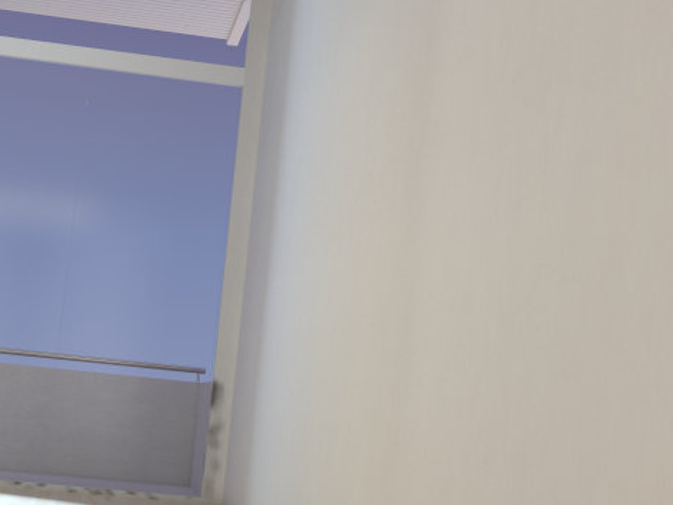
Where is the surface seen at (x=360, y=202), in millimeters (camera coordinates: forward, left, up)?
(4761, -87, 188)

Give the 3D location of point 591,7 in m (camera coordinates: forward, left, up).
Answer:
(2.61, -0.52, 0.50)

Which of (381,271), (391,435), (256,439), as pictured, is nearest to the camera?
(391,435)

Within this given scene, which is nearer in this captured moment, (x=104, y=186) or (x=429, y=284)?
(x=429, y=284)

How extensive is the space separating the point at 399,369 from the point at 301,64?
3217mm

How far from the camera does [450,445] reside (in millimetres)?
3252

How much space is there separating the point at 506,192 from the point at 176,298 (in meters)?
5.45

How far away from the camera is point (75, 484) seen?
8.01 metres

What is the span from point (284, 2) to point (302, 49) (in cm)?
119

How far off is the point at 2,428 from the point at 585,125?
614 cm

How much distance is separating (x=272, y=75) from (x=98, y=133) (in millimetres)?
1229

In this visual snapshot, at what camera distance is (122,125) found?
27.3 ft

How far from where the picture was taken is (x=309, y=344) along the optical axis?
5512mm

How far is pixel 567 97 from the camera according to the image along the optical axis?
2.69m

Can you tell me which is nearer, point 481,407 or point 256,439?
point 481,407

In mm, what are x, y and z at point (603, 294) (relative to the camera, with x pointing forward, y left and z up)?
(2388, -492, -76)

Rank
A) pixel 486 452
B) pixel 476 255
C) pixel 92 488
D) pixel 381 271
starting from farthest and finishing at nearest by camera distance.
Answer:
pixel 92 488
pixel 381 271
pixel 476 255
pixel 486 452

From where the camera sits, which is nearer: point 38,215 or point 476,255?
point 476,255

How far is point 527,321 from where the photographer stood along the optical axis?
9.14ft

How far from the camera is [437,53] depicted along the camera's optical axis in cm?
383

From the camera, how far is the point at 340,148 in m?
5.31

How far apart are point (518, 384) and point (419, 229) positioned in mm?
1097

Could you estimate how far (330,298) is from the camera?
5.16m
